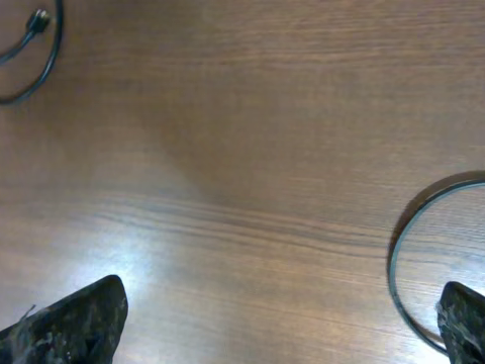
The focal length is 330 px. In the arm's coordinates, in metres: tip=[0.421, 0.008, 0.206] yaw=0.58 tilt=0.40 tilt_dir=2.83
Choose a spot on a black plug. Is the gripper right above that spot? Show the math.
Black plug: pixel (39, 19)
Going straight down, the gripper lands at: (345, 191)
Offset right in the image ~ -0.337 m
Offset up in the image ~ 0.178 m
Image right, in the arm's axes = (cos(yaw), sin(yaw)) = (cos(0.58), sin(0.58)) = (0.836, 0.548)
Image up, in the arm's axes = (-sin(yaw), cos(yaw)) = (-0.548, 0.836)
Move = offset right * image right + offset up * image up = -0.337 * (0.836, 0.548) + 0.178 * (-0.548, 0.836) = (-0.379, -0.036) m
Target = tip + move = (0.421, 0.008) + (-0.379, -0.036) = (0.042, -0.028) m
Distance to move = sqrt((-0.379)**2 + (-0.036)**2) = 0.381 m
Lined up (within 0.02 m)? 0.381 >= 0.02, so no
